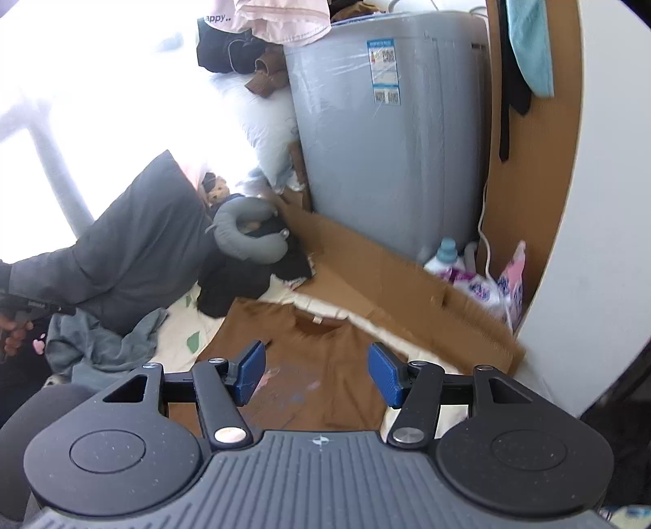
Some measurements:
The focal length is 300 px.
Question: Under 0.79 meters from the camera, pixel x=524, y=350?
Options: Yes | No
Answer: Yes

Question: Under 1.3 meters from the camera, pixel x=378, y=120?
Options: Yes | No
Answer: Yes

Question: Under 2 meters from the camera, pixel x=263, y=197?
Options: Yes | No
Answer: Yes

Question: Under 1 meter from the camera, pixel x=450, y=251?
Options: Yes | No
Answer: Yes

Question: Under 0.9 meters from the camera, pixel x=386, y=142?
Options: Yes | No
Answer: Yes

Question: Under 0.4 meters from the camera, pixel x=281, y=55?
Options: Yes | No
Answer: No

